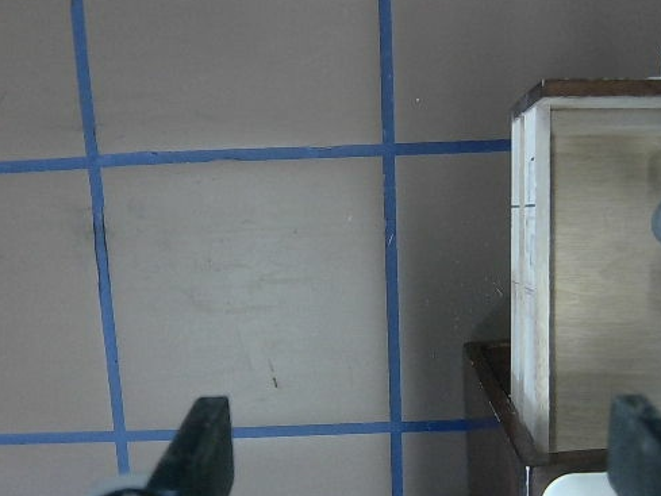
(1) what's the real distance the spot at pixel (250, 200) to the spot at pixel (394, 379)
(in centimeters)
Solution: 19.1
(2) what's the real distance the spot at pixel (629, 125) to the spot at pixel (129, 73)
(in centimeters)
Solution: 37.2
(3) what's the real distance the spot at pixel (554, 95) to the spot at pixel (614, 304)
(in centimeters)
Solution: 14.9
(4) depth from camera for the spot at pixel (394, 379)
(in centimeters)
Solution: 53.4
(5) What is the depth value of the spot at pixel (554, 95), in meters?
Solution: 0.321
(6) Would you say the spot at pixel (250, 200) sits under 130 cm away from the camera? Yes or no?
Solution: yes
